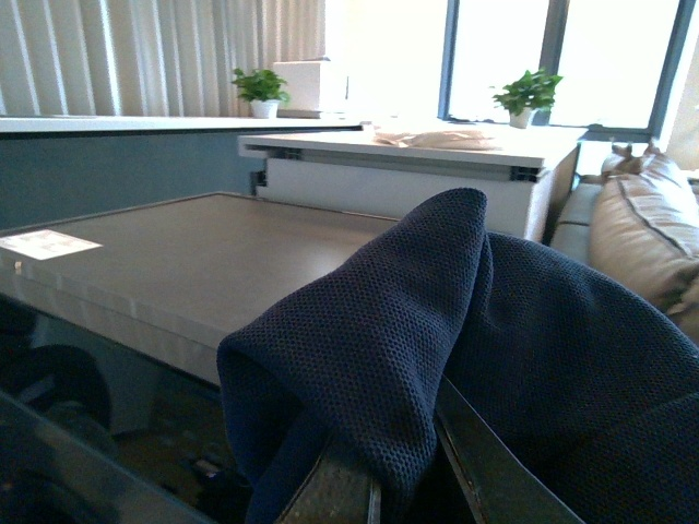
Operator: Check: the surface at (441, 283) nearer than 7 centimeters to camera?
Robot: no
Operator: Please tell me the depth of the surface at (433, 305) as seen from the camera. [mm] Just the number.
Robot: 83
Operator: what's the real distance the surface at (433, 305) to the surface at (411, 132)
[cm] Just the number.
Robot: 72.9
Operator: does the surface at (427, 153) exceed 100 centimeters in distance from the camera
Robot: no
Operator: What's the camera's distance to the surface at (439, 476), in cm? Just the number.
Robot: 6.8
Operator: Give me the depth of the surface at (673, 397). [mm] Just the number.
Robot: 90
